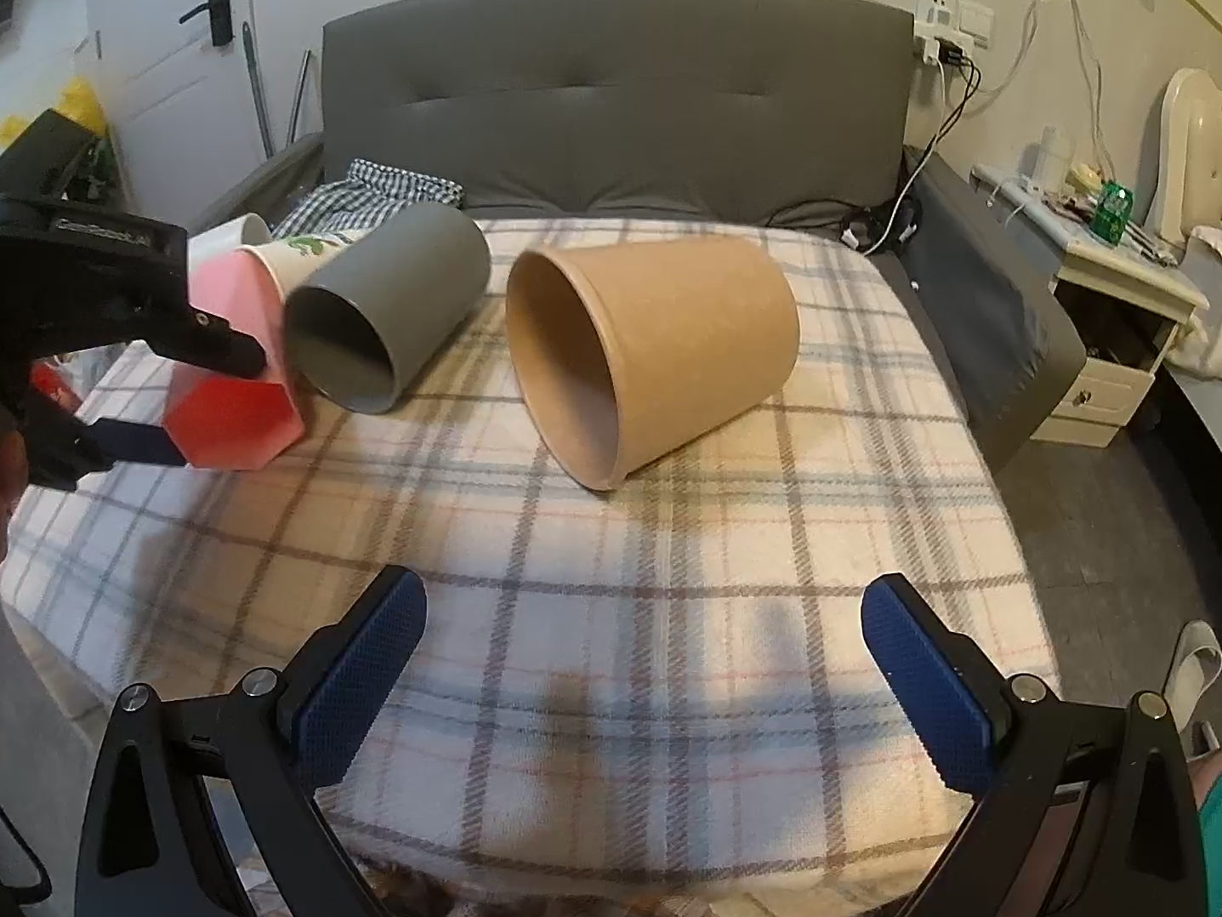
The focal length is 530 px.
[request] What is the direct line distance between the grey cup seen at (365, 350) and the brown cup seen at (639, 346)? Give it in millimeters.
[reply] 174 mm
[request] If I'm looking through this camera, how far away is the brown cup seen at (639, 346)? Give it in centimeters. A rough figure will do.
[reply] 15 cm
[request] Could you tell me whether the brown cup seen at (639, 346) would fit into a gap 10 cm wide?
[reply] yes
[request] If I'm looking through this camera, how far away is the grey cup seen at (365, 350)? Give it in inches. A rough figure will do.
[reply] 10 in
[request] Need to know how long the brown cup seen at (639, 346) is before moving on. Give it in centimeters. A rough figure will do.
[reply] 12 cm
